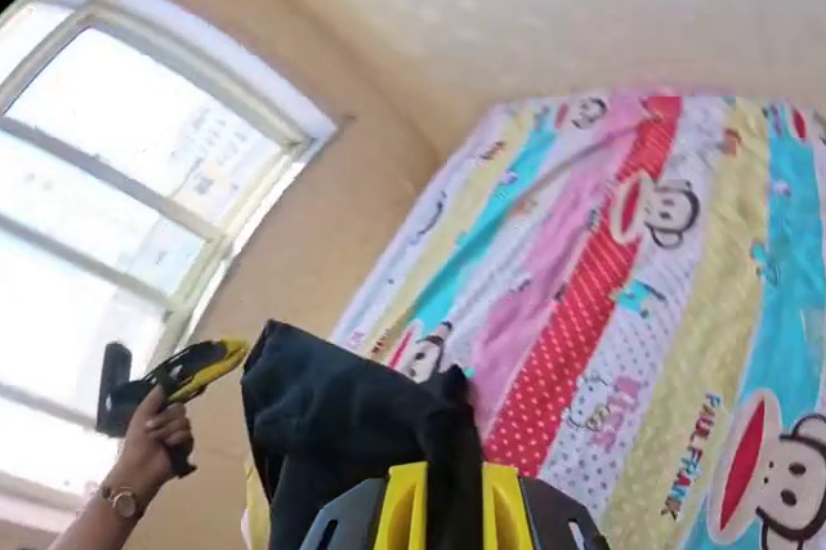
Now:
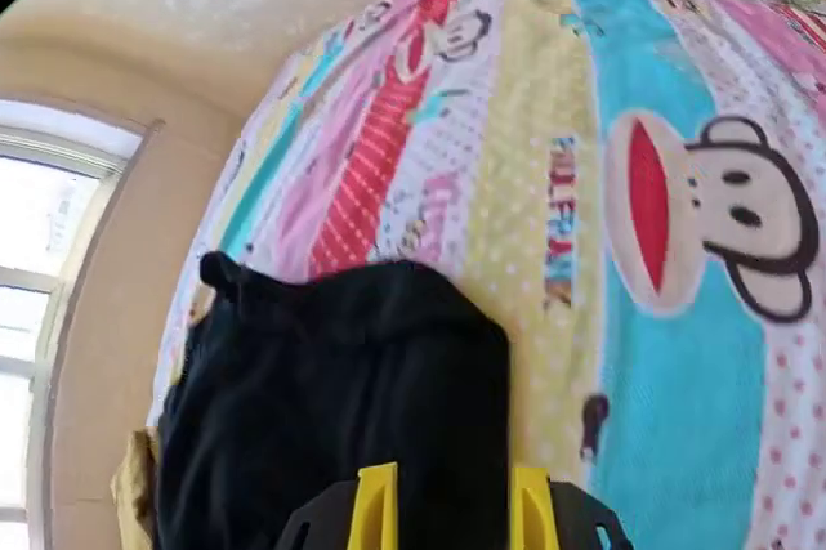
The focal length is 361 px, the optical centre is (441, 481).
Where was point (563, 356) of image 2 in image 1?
[661, 545]
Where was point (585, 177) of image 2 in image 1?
[715, 436]
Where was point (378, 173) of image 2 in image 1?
[582, 340]
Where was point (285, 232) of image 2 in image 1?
[490, 339]
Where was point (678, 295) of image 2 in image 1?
[730, 534]
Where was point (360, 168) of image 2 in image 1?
[567, 322]
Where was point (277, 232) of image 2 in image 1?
[482, 333]
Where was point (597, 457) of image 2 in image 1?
out of view
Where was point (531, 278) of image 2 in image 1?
[660, 492]
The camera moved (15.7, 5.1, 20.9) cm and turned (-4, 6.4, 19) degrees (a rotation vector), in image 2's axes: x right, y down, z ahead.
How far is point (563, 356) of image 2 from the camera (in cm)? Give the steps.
In image 1: (661, 545)
Lens distortion: too large to triangulate
Depth ≈ 23.5 cm
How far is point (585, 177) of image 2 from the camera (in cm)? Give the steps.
In image 1: (715, 436)
Lens distortion: too large to triangulate
Depth ≈ 21.9 cm
